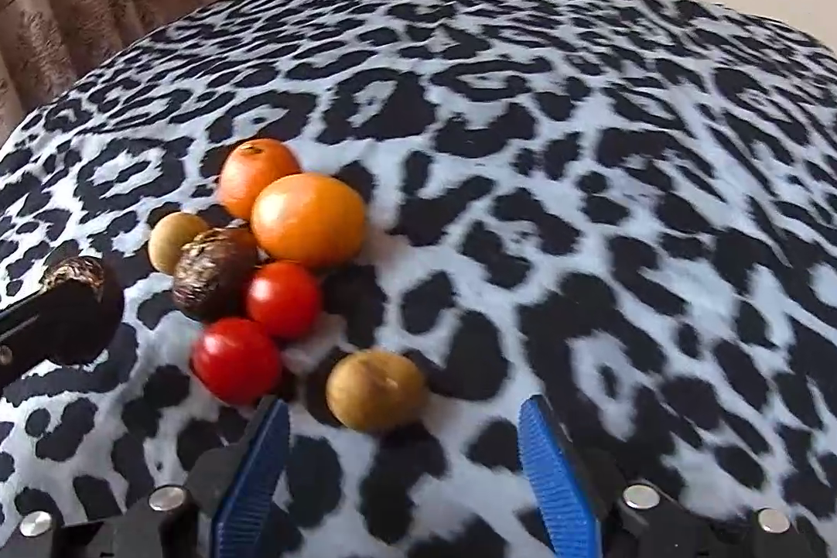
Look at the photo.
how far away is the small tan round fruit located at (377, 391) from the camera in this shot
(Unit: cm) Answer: 13.3 centimetres.
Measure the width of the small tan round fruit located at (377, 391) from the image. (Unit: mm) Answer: 30 millimetres.
